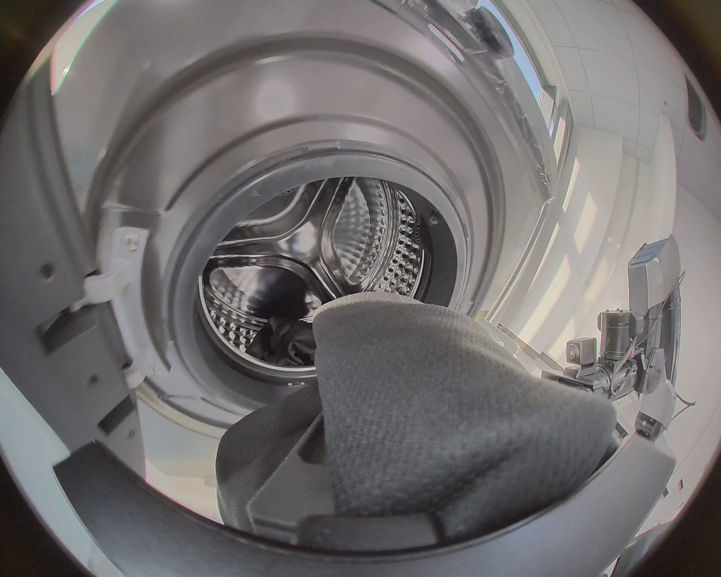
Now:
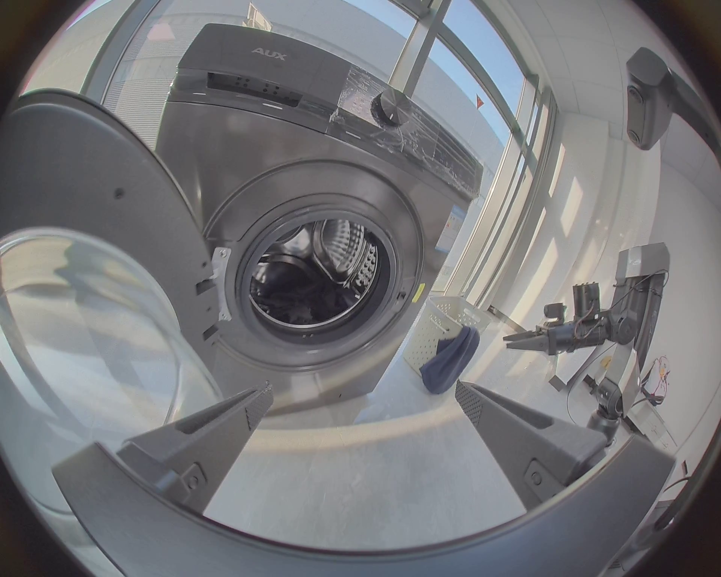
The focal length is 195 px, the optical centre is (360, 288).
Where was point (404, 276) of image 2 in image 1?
[465, 298]
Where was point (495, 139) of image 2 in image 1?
hidden
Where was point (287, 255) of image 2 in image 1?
[284, 258]
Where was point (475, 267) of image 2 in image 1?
hidden
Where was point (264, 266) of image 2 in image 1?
[249, 271]
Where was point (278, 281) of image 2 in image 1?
[268, 293]
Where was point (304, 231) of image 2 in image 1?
[310, 225]
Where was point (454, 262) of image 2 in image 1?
hidden
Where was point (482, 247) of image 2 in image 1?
hidden
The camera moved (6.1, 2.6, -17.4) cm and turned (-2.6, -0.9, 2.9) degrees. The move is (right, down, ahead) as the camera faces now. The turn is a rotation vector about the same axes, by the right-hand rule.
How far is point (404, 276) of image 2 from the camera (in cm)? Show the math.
Match in image 1: (465, 298)
Lens distortion: too large to triangulate
Depth ~ 45.1 cm
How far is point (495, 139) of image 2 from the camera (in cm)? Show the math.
Match in image 1: hidden, so can't triangulate
Depth ~ 134.6 cm
